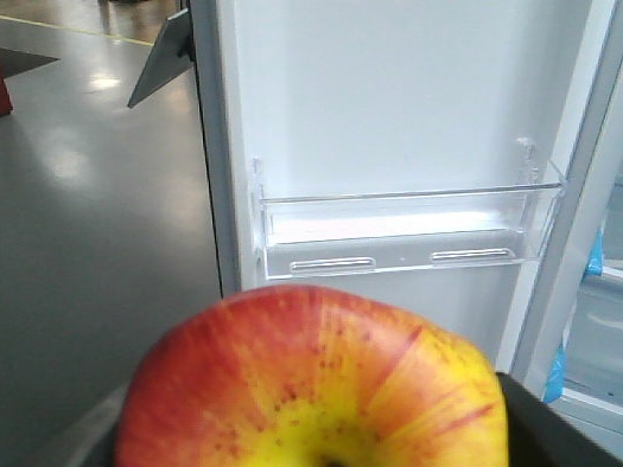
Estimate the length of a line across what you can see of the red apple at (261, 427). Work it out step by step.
True size ≈ 6.0 cm
Opposite edges: (119, 427), (507, 427)
Apparent size = 507 - 119 = 388 px
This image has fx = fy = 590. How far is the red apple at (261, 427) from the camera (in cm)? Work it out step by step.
Depth = focal length × true size / apparent size = 590 × 6.0 / 388 = 9.1 cm
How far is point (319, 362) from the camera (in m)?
0.089
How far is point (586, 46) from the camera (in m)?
0.494
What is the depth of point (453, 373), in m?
0.093
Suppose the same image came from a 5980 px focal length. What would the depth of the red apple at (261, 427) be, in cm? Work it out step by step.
Depth = focal length × true size / apparent size = 5980 × 6.0 / 388 = 92.5 cm
